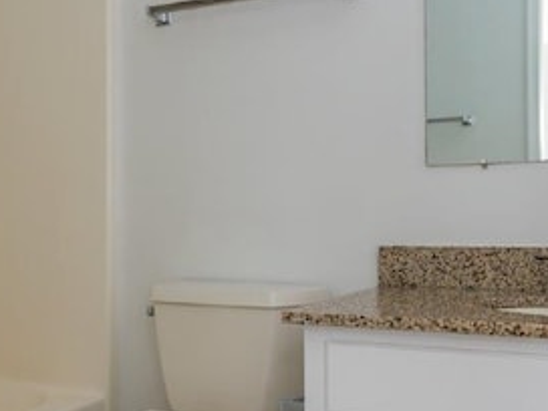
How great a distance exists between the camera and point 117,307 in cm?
206

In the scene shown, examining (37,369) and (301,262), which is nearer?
(301,262)

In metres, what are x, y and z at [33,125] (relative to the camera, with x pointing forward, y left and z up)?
(2.18, 0.76, 0.25)

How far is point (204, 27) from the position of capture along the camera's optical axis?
1.95 metres

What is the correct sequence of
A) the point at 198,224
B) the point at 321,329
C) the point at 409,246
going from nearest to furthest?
1. the point at 321,329
2. the point at 409,246
3. the point at 198,224

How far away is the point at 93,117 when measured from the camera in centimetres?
208

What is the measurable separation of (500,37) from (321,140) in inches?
20.3

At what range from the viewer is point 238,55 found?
189 centimetres

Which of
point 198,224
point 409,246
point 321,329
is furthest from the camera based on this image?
point 198,224

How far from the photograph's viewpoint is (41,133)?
217cm

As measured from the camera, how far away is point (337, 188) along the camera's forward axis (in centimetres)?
173

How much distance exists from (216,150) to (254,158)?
130 millimetres

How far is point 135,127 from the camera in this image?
6.74 ft

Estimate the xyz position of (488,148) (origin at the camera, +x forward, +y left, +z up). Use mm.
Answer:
(1568, -521, 138)

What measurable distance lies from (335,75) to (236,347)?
29.4 inches

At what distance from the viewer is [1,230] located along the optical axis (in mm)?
2234

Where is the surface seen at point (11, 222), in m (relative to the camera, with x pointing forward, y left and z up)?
(2.21, 0.84, -0.06)

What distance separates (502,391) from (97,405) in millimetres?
1336

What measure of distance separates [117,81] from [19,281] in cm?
72

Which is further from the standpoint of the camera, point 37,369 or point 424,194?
point 37,369

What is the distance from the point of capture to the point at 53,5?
216 cm

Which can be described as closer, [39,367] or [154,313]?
[154,313]

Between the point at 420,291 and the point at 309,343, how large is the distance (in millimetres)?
430
